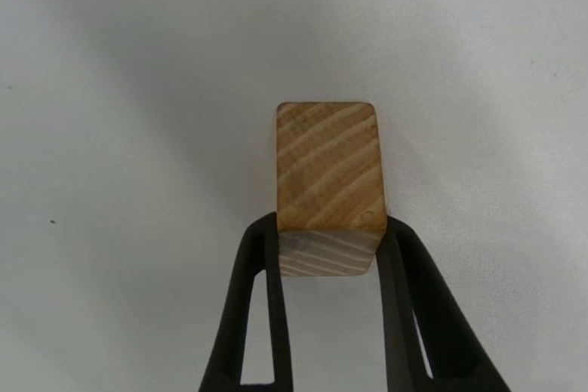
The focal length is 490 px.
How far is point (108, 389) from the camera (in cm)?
15.4
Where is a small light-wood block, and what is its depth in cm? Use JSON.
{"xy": [331, 210], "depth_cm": 10.5}
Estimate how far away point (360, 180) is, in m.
0.106
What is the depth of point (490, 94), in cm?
12.4
